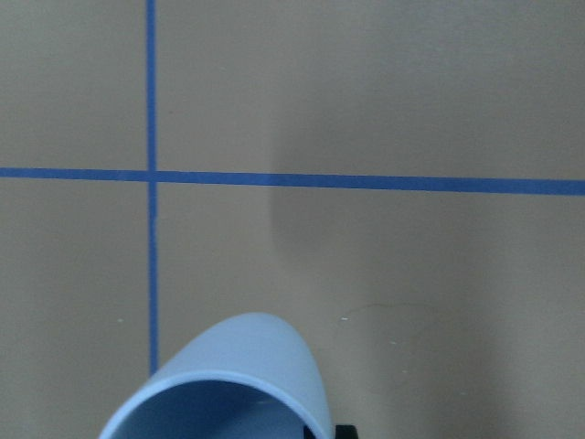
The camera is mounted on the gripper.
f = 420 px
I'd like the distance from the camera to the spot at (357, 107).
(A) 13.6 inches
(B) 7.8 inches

A

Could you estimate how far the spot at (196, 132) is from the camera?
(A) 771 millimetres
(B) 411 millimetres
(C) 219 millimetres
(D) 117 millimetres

B

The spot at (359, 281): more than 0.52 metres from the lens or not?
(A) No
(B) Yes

A

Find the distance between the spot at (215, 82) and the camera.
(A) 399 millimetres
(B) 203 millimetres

A

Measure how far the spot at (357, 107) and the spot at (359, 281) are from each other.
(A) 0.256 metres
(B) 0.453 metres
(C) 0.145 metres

C

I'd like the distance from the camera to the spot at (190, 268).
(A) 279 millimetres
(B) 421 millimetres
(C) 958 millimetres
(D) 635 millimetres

B

